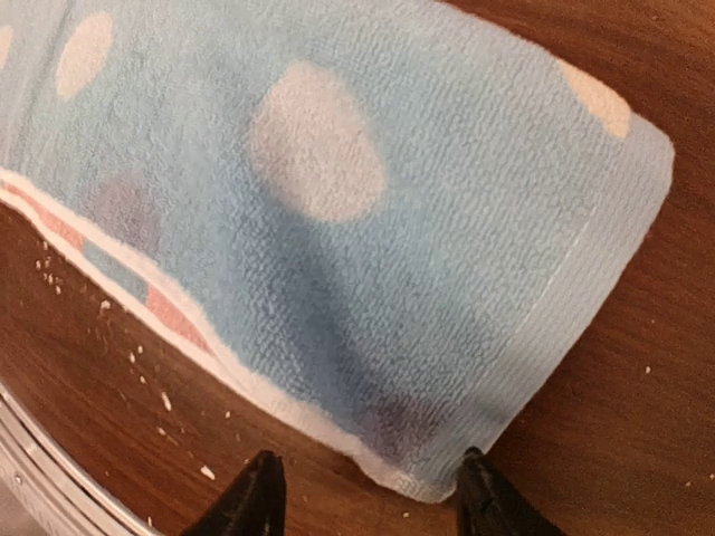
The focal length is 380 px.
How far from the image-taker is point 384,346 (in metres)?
0.098

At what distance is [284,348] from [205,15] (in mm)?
115

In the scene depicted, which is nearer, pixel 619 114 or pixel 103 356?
pixel 619 114

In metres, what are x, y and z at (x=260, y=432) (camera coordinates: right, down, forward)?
(-0.035, 0.056, 0.117)

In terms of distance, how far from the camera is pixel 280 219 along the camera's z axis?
0.331 feet

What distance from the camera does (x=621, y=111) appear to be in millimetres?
81

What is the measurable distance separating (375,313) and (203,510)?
0.120 m

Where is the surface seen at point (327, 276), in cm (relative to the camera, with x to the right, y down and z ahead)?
(-0.9, 0.3, 10.0)

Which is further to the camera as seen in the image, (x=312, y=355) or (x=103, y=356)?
(x=103, y=356)

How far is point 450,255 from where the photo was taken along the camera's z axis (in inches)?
3.65

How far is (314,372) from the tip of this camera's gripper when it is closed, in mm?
31

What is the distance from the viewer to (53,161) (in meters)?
0.126

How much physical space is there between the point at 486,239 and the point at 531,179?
0.019 metres

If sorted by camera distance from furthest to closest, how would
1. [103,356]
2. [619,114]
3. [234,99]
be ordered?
[103,356] > [234,99] > [619,114]

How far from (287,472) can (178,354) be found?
0.187ft

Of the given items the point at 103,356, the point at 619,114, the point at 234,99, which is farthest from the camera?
the point at 103,356

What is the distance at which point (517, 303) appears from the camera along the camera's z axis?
0.090 meters

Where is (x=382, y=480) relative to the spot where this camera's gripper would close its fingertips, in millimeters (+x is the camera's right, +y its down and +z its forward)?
(4, 9, 8)

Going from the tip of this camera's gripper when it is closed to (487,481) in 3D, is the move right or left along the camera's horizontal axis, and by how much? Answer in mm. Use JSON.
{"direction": "right", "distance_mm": 26}

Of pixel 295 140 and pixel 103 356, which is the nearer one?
pixel 295 140

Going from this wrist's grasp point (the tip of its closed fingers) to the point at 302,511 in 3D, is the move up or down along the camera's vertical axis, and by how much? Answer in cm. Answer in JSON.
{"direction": "down", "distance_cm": 3.5}

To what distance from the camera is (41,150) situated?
0.128m

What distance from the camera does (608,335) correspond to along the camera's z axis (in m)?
0.089

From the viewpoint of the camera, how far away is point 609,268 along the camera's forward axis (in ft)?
0.280

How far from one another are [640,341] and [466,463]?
6.0 cm

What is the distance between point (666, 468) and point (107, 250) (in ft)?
0.700

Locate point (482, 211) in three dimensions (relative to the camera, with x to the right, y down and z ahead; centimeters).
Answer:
(2.9, -1.3, 9.0)
